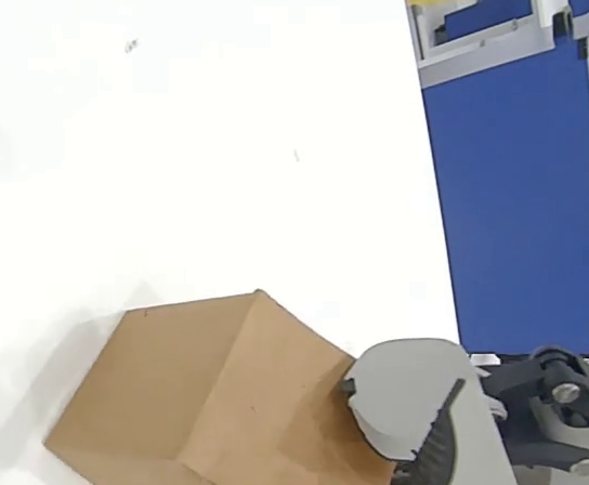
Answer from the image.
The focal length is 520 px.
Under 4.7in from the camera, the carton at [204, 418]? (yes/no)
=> No
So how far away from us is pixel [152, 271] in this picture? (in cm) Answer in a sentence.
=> The depth of pixel [152, 271] is 26.7cm.
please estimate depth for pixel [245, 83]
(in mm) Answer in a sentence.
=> The distance from the camera to pixel [245, 83] is 360mm.
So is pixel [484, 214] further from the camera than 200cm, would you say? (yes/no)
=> No
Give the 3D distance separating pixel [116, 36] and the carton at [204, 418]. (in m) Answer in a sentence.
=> The 3D distance between pixel [116, 36] and the carton at [204, 418] comes to 0.200m.
